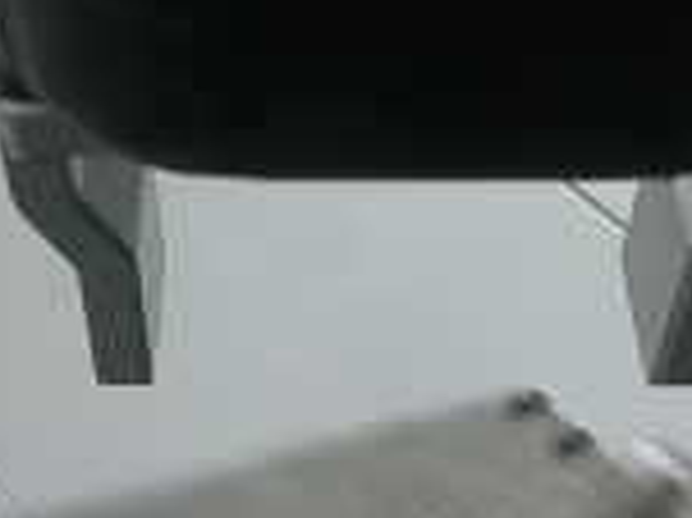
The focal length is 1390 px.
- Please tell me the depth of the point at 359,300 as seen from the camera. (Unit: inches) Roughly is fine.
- Estimated at 51 in.
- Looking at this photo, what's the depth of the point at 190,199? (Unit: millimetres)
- 1398 mm or so.
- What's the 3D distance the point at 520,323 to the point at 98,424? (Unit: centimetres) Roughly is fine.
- Somewhere around 49 cm.
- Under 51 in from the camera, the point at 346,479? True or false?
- True
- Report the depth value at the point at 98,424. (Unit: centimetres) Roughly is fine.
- Its depth is about 147 cm.
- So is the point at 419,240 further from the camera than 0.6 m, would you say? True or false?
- True
